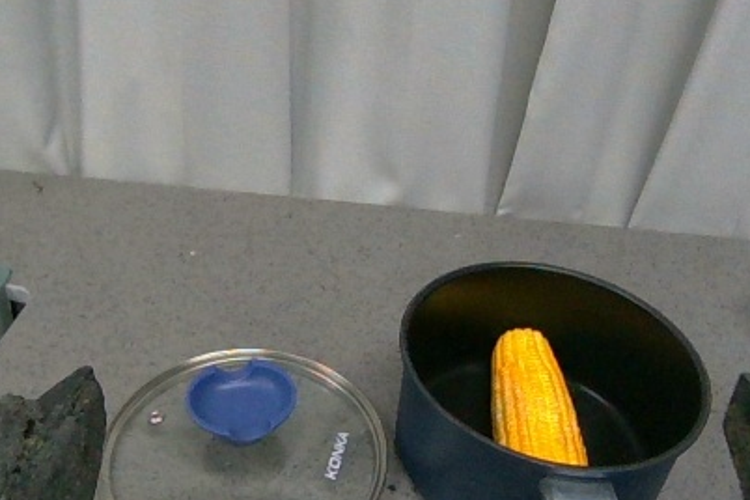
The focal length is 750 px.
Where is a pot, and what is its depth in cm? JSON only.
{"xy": [637, 383], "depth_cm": 47.2}
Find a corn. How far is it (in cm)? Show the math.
Location: (534, 416)
Endpoints: (493, 412), (567, 392)
Size in pixels = sqrt((567 - 493)^2 + (412 - 392)^2) = 77 px
Physical size: about 4.4 cm
Depth = focal length * physical size / size in pixels = 750 * 4.4 / 77 = 42.9 cm
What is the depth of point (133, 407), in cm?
47.8
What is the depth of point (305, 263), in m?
0.634
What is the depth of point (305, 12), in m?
0.640
